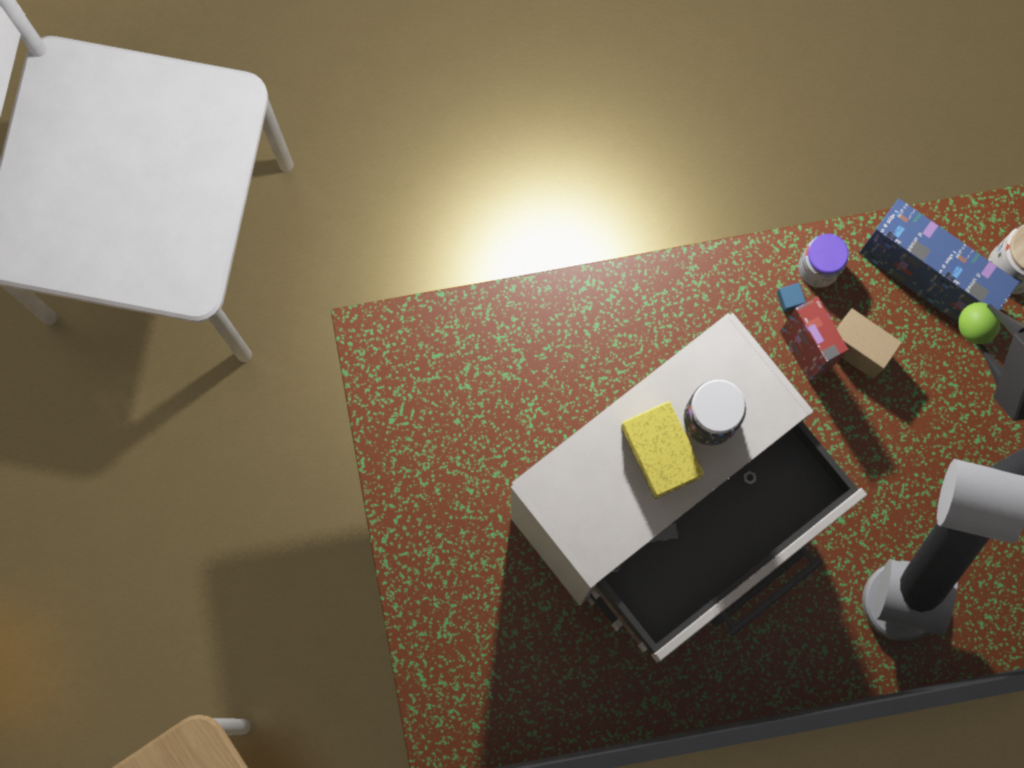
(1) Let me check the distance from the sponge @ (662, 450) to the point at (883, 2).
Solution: 5.2 ft
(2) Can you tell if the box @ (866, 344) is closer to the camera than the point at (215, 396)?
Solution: yep
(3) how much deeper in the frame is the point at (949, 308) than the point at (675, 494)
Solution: 1.4 ft
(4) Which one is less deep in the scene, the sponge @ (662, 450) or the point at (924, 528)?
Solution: the sponge @ (662, 450)
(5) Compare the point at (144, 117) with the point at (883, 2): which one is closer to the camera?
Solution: the point at (144, 117)
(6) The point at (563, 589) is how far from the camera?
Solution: 10.0 ft
